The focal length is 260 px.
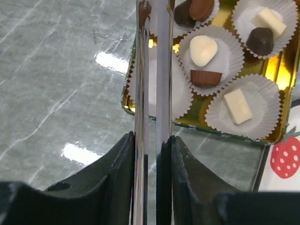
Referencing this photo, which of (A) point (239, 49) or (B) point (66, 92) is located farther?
(B) point (66, 92)

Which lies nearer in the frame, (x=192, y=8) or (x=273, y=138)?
(x=273, y=138)

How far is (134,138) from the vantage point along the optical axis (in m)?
0.14

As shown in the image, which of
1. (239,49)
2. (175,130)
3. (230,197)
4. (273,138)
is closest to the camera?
(230,197)

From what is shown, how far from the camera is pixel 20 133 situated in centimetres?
31.2

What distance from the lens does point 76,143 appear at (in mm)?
309

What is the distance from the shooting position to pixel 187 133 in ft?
1.00

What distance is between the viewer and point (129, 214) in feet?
0.41

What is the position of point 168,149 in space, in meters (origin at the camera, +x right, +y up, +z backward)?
(0.010, -0.019, -0.132)

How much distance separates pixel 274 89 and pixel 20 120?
29.8cm

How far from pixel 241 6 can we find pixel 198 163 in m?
0.24

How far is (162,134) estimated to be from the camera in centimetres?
13.5

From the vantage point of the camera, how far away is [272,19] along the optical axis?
0.906 ft

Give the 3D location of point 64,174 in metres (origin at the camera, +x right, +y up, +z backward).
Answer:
(-0.101, -0.073, -0.310)

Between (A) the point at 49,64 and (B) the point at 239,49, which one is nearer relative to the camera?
(B) the point at 239,49

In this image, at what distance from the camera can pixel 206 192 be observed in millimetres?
71

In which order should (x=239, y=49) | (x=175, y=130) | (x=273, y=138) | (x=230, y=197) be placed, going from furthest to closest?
1. (x=175, y=130)
2. (x=239, y=49)
3. (x=273, y=138)
4. (x=230, y=197)

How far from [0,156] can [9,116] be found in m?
0.05

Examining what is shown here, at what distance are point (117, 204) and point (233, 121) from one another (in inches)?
8.77

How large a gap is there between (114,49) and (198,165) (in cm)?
24.1

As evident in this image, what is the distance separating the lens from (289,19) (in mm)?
271

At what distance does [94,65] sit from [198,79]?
0.412ft

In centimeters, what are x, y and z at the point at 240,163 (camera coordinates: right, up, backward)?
(11.0, -6.2, -30.3)
